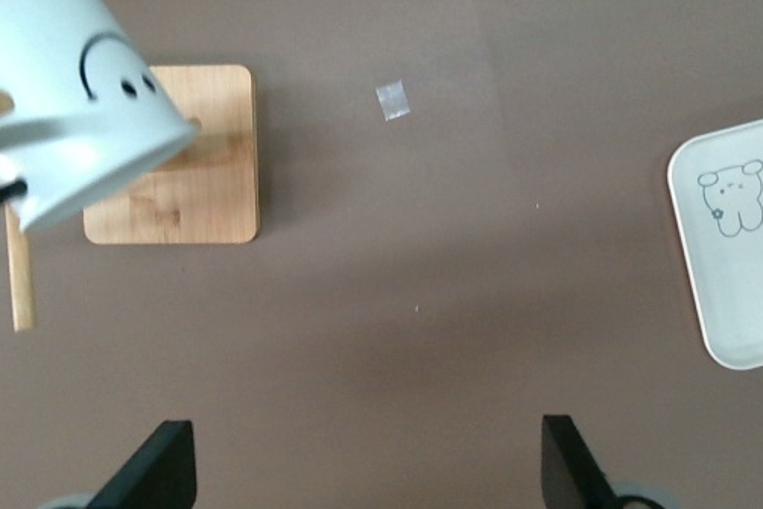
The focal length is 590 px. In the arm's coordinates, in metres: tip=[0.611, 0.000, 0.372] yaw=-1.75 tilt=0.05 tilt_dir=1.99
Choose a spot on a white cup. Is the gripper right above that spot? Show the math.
White cup: pixel (94, 122)
Where the gripper would land: (414, 229)
Gap right in the picture ≈ -0.135 m
Gap up in the picture ≈ 0.092 m
Picture right, in the arm's axes = (cos(yaw), sin(yaw)) = (cos(-1.75), sin(-1.75)) = (-0.178, -0.984)
Picture up, in the arm's axes = (-sin(yaw), cos(yaw)) = (0.984, -0.178)
Move = gap right × picture right + gap up × picture up = -0.135 × (-0.178, -0.984) + 0.092 × (0.984, -0.178) = (0.115, 0.116) m
Goal = tip + move = (0.611, 0.000) + (0.115, 0.116) = (0.726, 0.116) m
Length of the move = √(0.115² + 0.116²) = 0.163 m
Lined up (within 0.02 m)? 0.163 ≥ 0.02, so no
